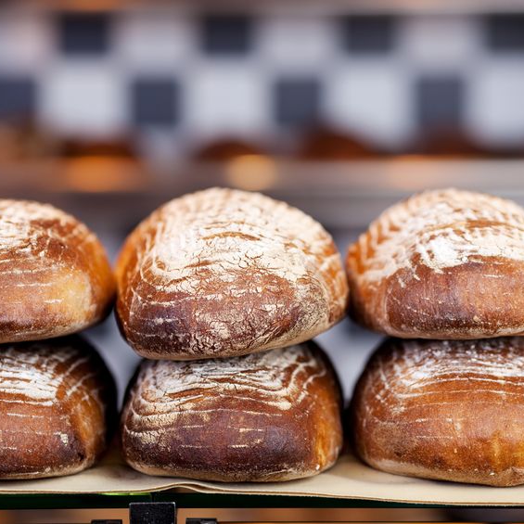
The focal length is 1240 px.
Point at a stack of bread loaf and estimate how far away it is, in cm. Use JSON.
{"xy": [464, 342], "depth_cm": 108.5}
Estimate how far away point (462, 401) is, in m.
1.047
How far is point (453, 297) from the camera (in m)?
1.045
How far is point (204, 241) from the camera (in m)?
1.066
